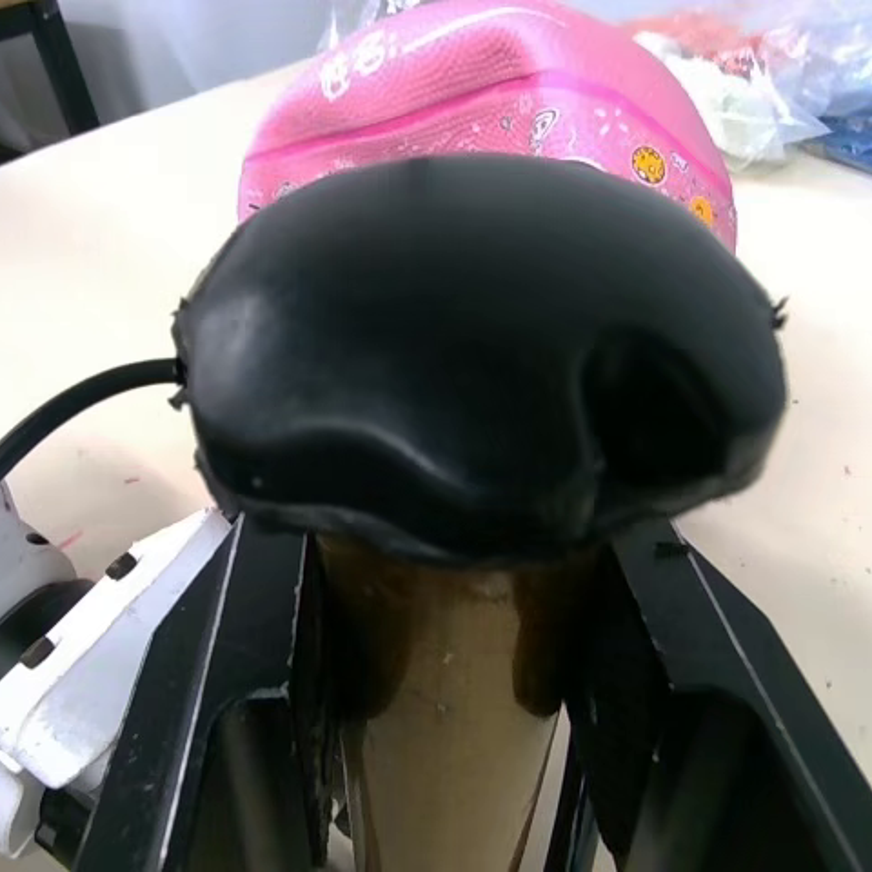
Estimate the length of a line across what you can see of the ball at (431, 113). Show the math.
True span: about 11.8 cm
Edge pixels: (276, 105), (707, 128)
Span in the image = sqrt((707 - 276)^2 + (128 - 105)^2) = 432 px
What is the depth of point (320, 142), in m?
0.190
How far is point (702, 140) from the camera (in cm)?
18.6
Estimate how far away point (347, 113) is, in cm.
18.2
